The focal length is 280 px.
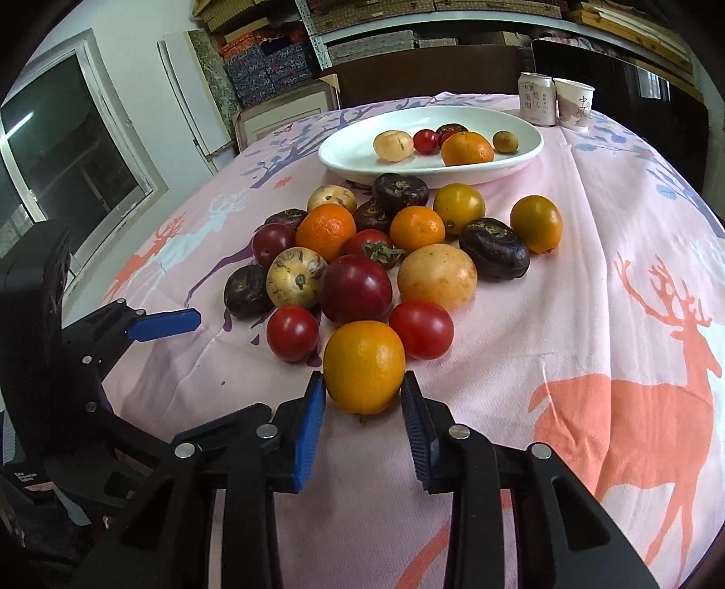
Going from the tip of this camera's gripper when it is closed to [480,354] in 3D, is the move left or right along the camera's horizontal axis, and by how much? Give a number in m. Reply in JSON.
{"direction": "right", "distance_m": 0.056}

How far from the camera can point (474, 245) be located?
146 mm

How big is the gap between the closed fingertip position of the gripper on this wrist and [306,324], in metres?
0.046

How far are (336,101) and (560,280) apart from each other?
1271 mm

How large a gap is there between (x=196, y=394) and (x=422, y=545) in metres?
0.161

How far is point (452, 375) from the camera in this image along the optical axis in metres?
0.125

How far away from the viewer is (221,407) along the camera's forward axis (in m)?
0.146

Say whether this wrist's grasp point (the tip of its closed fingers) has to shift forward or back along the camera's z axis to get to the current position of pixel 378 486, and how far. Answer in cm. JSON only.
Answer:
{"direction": "back", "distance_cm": 2.9}

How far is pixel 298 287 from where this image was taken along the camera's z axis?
0.159 meters

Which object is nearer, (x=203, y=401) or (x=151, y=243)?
(x=203, y=401)

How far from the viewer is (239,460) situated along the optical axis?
0.062 m

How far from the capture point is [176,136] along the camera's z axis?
96.0cm

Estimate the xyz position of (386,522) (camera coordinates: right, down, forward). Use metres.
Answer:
(0.009, 0.087, 0.089)

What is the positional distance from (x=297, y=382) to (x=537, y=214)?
17.5cm

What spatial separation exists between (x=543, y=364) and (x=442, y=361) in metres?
0.051

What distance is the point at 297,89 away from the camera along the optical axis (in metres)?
0.982

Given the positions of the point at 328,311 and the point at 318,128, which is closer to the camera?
the point at 328,311

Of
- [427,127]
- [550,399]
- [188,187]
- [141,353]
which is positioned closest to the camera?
[550,399]

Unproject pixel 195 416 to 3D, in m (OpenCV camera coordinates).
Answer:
(-0.108, 0.069, 0.146)

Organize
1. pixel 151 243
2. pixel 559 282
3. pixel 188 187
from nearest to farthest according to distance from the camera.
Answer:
1. pixel 559 282
2. pixel 151 243
3. pixel 188 187

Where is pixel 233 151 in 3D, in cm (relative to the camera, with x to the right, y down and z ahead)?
(-76.7, -92.0, 131.1)

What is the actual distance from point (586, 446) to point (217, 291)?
0.280 meters

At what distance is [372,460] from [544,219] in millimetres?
164

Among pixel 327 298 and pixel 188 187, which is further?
pixel 188 187

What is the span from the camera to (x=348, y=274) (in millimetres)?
143

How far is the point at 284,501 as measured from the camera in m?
0.103

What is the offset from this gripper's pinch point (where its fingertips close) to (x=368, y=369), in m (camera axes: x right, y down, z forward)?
(0.000, -0.013, -0.024)
